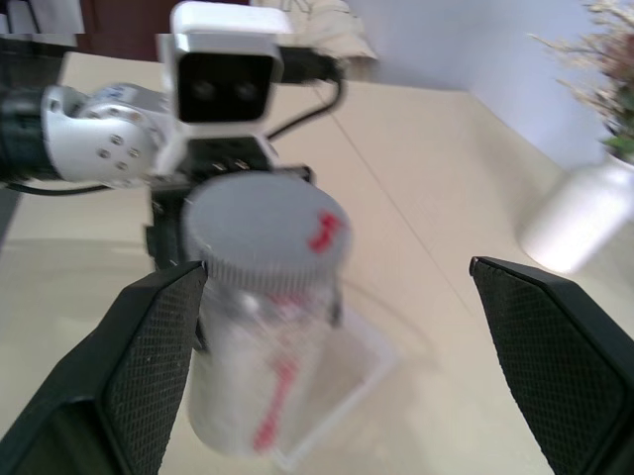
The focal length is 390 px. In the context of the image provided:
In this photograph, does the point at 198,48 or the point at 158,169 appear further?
the point at 158,169

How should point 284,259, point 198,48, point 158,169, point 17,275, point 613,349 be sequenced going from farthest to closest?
point 17,275 > point 158,169 > point 198,48 > point 284,259 > point 613,349

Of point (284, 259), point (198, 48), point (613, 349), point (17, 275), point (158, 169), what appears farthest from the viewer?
point (17, 275)

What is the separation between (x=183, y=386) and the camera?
8.5 cm

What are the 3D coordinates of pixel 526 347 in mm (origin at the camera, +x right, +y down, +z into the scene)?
(43, 23, 79)

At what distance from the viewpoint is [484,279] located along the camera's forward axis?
3.78 inches

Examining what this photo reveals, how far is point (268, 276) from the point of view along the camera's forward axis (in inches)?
3.99

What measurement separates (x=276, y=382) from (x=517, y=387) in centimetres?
7.6

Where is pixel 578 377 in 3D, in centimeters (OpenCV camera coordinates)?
(4.4, 2.4, 6.5)

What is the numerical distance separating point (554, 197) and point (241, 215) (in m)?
0.458

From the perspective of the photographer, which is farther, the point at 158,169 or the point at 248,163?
the point at 158,169

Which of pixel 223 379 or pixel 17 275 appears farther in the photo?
pixel 17 275

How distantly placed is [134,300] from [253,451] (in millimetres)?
116

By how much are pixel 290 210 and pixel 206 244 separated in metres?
0.029

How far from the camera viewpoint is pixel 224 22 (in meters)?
0.147

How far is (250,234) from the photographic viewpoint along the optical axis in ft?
0.362

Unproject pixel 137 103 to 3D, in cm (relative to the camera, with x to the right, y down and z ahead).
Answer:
(-10.3, -7.7, 23.1)

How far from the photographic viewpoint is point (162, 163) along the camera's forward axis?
0.207 m

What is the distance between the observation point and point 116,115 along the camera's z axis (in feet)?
0.732

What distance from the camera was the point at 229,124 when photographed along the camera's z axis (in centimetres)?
18.0

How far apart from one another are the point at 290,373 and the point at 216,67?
117 mm

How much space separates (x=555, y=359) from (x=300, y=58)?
151mm

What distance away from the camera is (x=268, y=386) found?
0.133 meters
